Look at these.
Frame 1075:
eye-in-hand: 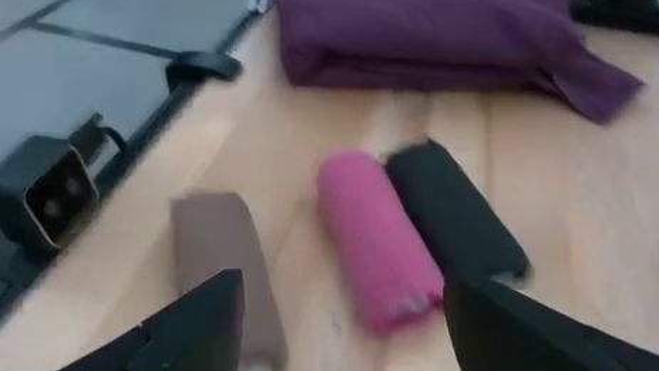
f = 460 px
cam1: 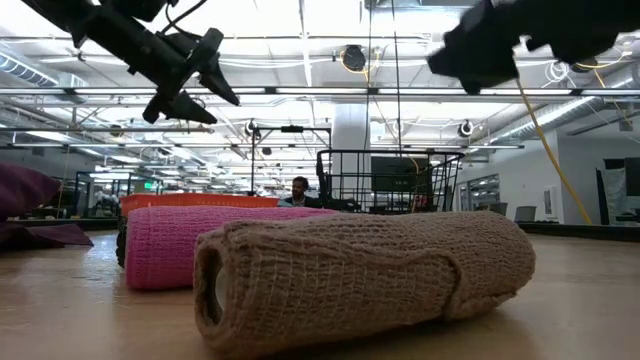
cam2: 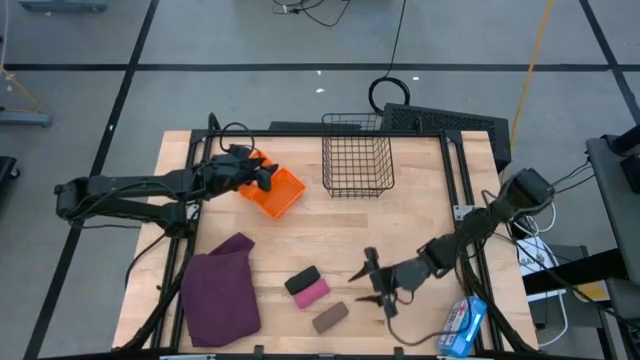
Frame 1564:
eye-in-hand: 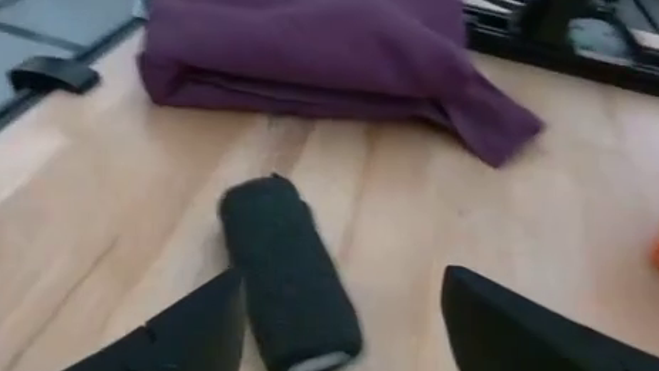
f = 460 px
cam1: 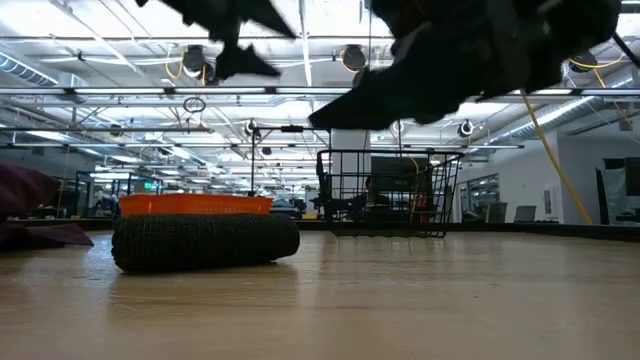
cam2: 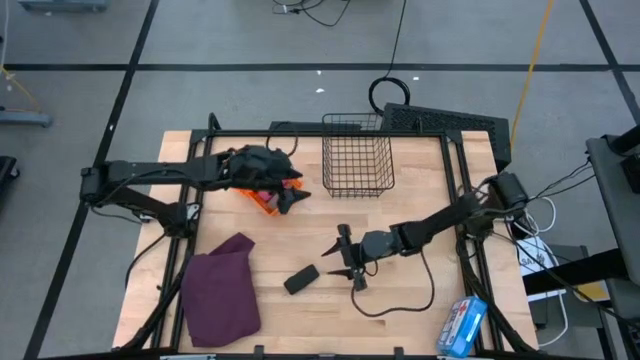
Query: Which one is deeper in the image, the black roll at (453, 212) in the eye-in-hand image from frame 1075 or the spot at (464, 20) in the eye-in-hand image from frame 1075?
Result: The spot at (464, 20) in the eye-in-hand image from frame 1075.
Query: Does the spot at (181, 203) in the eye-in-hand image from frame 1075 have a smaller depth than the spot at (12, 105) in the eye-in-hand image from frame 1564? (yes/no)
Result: Yes.
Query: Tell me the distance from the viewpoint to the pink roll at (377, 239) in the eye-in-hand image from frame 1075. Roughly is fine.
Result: About 23 cm.
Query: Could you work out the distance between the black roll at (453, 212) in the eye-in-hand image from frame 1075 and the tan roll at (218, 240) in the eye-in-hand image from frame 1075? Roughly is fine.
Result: About 12 cm.
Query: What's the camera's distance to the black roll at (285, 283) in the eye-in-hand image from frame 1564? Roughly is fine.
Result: About 19 cm.
